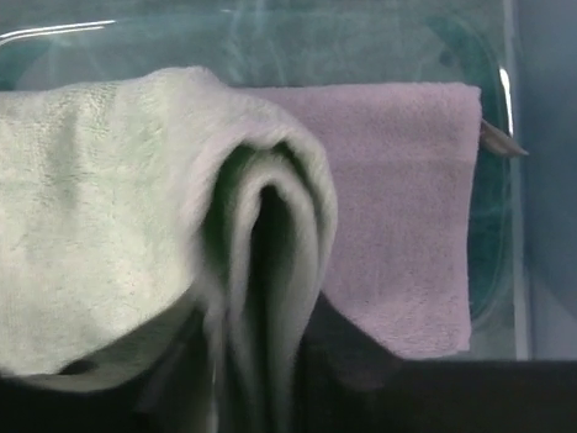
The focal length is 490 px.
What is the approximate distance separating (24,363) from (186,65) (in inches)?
6.39

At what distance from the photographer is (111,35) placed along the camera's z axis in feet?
0.820

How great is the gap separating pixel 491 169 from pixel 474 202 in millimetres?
20

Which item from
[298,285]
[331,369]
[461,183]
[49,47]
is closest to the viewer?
[331,369]

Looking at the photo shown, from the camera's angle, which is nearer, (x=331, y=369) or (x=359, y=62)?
(x=331, y=369)

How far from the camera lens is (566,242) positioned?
246 mm

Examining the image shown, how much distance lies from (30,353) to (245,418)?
135mm

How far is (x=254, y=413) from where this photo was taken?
4.28 inches

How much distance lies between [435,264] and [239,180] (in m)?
0.145

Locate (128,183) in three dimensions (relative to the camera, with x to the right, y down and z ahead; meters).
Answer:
(-0.058, -0.012, 0.175)

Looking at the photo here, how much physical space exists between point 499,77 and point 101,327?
235 mm

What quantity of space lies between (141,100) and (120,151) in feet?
0.066

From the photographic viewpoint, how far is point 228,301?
0.367ft

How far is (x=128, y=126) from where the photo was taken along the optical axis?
171 mm

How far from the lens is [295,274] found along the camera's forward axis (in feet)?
0.366

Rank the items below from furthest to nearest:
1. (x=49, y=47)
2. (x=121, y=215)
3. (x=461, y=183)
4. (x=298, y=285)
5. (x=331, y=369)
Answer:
(x=49, y=47) → (x=461, y=183) → (x=121, y=215) → (x=298, y=285) → (x=331, y=369)

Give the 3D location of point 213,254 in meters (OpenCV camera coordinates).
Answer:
(-0.019, 0.010, 0.120)

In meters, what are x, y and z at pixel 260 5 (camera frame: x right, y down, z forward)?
(-0.015, -0.110, 0.252)

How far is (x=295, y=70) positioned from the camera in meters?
0.257

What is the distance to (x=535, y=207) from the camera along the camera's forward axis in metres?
0.274

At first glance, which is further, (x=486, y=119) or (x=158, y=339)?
(x=486, y=119)

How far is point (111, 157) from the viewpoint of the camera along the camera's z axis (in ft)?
0.577

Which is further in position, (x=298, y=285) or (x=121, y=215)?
(x=121, y=215)
